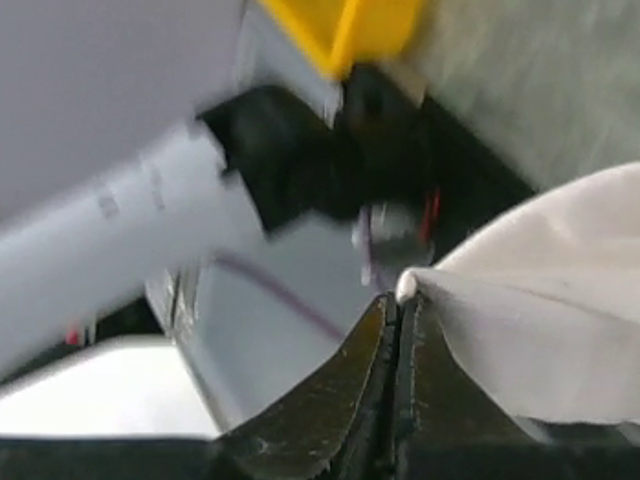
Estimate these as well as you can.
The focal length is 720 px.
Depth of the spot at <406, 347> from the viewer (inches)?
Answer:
4.4
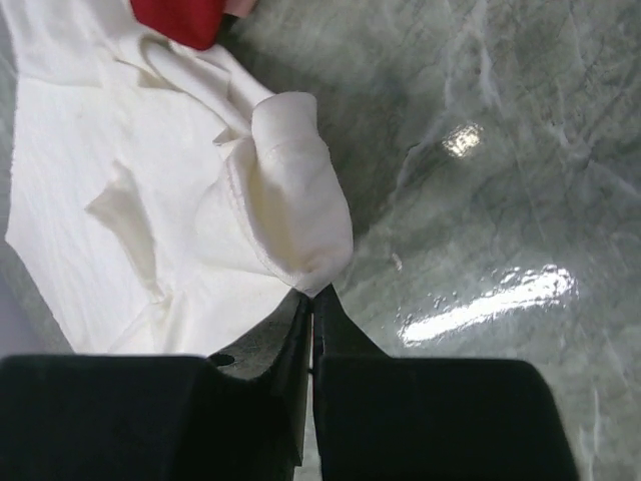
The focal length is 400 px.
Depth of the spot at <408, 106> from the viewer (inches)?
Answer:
6.8
